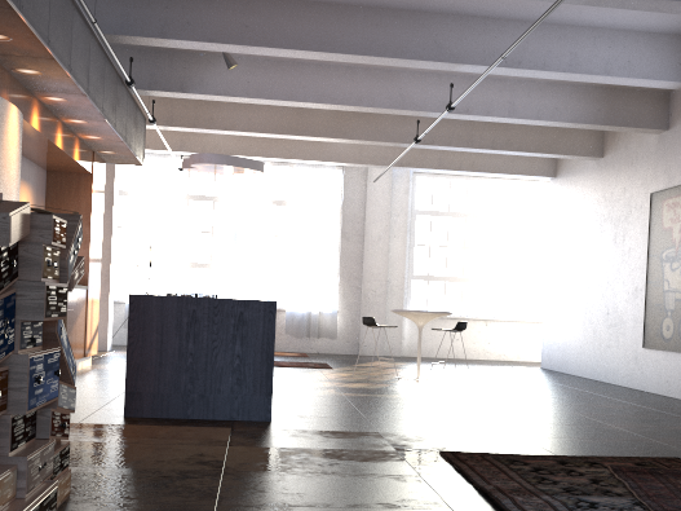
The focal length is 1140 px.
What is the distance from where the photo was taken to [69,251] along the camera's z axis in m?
5.02

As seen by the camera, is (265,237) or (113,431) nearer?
(113,431)

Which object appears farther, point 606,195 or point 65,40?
point 606,195

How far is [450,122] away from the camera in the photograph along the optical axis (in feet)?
57.7

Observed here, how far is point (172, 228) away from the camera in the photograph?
2278cm

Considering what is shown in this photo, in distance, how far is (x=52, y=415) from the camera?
195 inches

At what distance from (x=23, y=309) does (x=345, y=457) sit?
10.2ft

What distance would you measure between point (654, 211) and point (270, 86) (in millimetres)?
5336

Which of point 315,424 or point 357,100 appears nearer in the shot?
point 315,424

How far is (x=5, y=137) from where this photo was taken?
9386 millimetres

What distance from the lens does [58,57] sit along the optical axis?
911 cm

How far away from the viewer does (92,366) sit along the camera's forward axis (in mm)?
15319

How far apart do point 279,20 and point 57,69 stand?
2861 millimetres

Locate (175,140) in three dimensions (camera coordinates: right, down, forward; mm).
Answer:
(-2814, -1955, 20133)

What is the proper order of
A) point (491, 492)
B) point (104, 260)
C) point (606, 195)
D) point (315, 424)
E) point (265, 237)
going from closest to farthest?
1. point (491, 492)
2. point (315, 424)
3. point (606, 195)
4. point (104, 260)
5. point (265, 237)

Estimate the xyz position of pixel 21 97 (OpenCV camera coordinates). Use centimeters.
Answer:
(-272, -134, 1022)

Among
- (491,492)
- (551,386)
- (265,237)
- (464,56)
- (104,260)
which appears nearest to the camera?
(491,492)

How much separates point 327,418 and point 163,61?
646 centimetres

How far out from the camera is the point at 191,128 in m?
17.4

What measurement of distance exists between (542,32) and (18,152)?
5.31 meters

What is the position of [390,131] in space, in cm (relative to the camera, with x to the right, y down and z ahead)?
(77, -188, 1752)

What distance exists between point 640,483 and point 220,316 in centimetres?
402

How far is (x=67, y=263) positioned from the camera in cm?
498
